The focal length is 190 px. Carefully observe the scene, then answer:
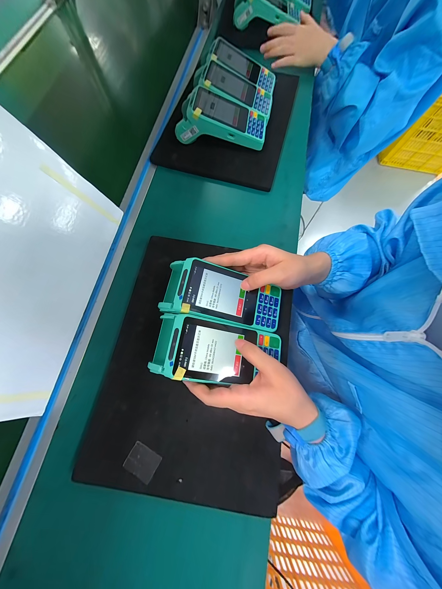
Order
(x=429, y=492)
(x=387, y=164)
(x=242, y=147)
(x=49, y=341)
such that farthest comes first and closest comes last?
(x=387, y=164) > (x=242, y=147) > (x=49, y=341) > (x=429, y=492)

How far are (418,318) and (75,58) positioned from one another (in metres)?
1.099

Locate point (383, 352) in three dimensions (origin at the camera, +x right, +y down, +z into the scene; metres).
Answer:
(0.174, 0.062, 0.202)

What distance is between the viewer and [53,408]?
0.833ft

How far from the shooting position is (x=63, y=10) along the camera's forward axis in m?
0.513

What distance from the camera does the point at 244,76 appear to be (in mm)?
387

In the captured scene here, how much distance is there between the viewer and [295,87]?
0.452m

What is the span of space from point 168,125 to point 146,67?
4.650ft

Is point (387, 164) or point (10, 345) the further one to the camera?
point (387, 164)

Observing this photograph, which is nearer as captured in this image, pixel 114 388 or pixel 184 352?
pixel 184 352

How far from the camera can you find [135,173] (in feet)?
1.211

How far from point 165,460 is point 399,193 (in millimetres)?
2019

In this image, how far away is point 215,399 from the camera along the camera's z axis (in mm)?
205

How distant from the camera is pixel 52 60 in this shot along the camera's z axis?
600 mm

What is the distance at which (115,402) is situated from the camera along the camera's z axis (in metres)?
0.251

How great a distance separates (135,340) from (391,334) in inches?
12.22

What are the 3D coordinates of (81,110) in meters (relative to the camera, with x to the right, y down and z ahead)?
(-0.568, -0.749, 0.767)

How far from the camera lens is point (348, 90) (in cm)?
42.4

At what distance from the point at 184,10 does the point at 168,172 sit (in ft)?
4.496

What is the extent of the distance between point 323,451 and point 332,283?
21.9cm

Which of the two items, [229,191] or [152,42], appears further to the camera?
[152,42]

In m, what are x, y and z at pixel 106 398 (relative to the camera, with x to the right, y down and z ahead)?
(-0.153, 0.140, 0.252)

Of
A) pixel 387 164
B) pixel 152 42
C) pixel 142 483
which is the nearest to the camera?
pixel 142 483
